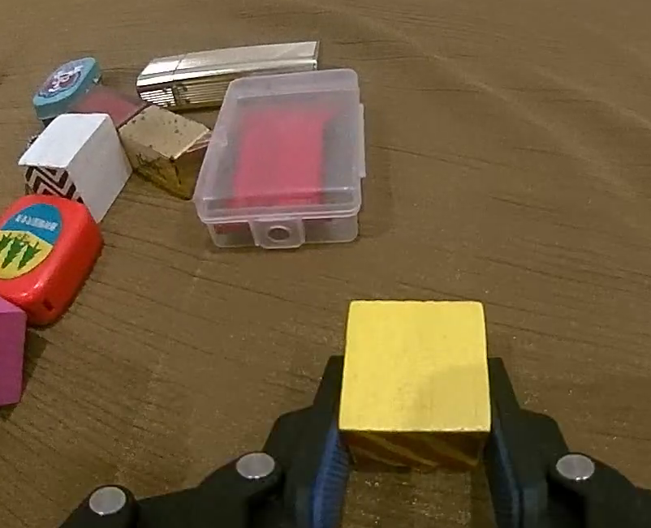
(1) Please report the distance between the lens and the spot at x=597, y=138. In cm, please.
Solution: 17.8
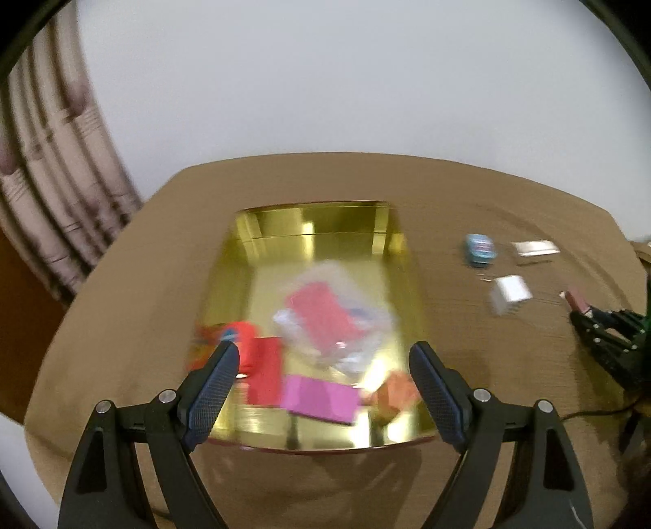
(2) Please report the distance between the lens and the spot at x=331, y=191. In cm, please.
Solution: 34.1
